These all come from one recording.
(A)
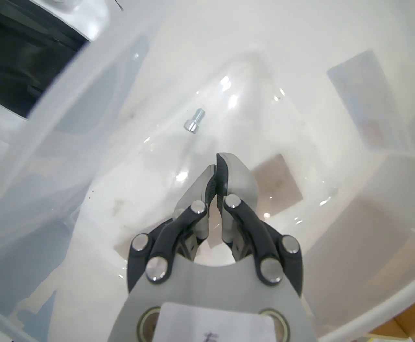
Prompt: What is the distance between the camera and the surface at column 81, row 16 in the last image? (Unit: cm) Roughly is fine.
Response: 36

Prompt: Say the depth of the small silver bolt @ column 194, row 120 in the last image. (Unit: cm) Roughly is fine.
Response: 14

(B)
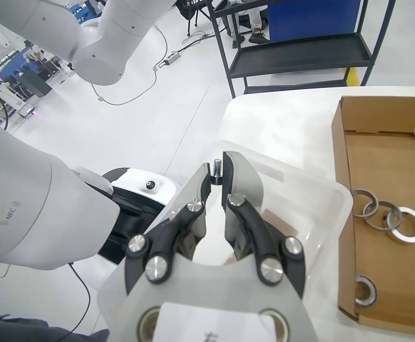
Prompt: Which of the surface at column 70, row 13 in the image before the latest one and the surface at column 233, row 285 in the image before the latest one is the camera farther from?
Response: surface at column 70, row 13 in the image before the latest one

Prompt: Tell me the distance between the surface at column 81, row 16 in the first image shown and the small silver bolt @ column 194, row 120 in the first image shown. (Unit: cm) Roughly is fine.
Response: 52

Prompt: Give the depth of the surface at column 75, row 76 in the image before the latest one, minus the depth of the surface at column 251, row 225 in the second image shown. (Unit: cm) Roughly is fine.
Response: 6

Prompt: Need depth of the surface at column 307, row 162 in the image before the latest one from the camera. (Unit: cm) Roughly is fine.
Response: 15

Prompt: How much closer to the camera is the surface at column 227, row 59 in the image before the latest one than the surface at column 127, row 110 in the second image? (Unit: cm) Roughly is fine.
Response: 196

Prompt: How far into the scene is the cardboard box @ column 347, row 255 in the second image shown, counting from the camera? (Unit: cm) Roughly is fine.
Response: 18

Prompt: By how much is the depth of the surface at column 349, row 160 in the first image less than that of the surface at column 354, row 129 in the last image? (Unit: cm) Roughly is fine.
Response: 14

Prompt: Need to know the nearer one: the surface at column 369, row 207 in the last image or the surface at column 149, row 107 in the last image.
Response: surface at column 369, row 207 in the last image

